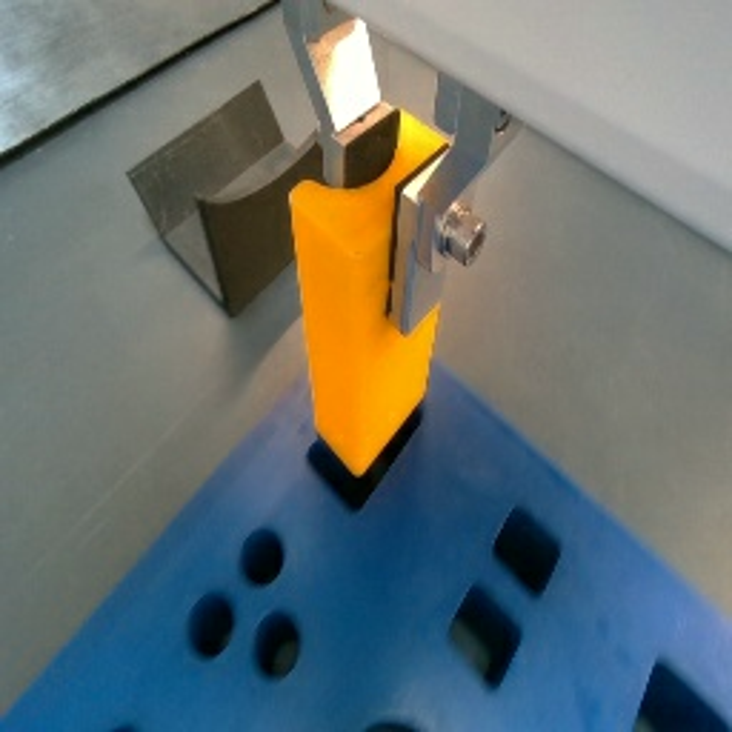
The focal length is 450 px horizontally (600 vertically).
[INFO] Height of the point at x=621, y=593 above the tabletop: 4.9 centimetres
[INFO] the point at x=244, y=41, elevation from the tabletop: 0.0 centimetres
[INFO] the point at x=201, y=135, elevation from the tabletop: 3.2 centimetres
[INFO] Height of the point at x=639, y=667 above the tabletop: 4.9 centimetres
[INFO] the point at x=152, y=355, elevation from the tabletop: 0.0 centimetres
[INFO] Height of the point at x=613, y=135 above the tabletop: 19.3 centimetres
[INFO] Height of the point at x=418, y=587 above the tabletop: 4.9 centimetres
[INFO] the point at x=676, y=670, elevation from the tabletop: 4.9 centimetres
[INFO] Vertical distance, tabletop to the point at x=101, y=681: 4.9 centimetres
